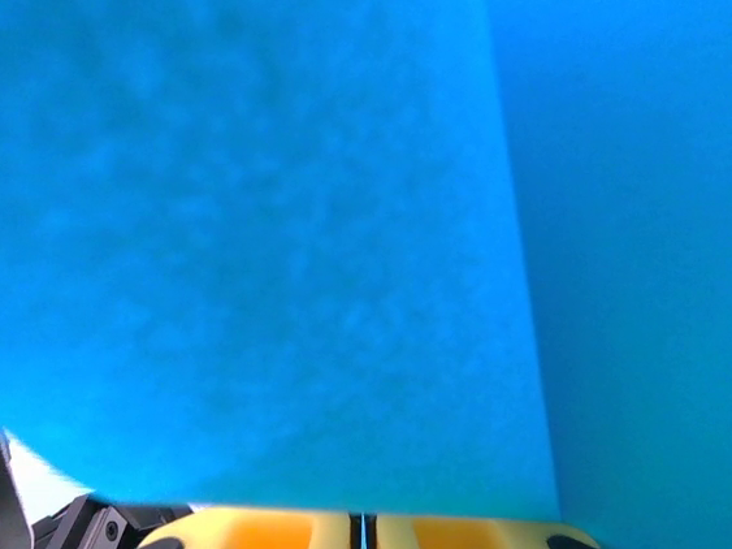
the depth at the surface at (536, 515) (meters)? It's roughly 0.065 m from the lens.
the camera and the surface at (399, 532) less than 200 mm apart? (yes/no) Yes.
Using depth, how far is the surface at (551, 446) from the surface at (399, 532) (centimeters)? That's roughly 2.2 cm.
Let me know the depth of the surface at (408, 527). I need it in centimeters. Around 6.4 cm.
